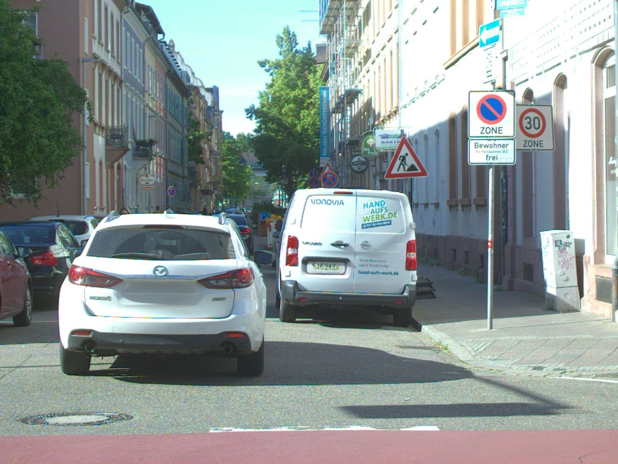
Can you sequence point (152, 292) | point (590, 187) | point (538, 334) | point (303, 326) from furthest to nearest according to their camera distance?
point (590, 187), point (303, 326), point (538, 334), point (152, 292)

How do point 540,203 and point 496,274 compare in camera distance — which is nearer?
point 540,203

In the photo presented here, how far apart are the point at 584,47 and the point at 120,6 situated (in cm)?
4797

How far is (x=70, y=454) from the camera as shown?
860 centimetres

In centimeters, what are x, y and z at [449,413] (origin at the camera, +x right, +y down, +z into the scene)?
(102, 131, 1060)

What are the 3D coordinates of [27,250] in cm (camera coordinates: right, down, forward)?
(-368, 23, 1916)

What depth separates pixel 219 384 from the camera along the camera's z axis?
40.7 ft

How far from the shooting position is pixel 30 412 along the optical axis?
10.7m

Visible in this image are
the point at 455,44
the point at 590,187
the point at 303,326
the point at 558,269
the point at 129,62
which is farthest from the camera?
the point at 129,62

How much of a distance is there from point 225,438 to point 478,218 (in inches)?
943

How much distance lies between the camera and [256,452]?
8633 mm

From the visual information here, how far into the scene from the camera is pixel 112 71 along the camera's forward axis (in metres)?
63.1

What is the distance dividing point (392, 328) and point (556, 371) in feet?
18.5

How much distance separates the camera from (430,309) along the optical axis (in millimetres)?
22092

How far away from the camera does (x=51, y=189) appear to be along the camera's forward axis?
156ft

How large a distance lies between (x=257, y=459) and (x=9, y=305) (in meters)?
9.61

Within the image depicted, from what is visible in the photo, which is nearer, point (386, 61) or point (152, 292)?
point (152, 292)

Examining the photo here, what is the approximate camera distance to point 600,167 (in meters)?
20.3

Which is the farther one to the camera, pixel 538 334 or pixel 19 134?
pixel 19 134

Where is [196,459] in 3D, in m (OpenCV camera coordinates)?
(-0.64, 1.29, 8.36)

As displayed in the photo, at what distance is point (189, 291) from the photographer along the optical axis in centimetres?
1207

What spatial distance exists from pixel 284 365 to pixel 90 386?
105 inches

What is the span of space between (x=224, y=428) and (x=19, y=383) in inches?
130
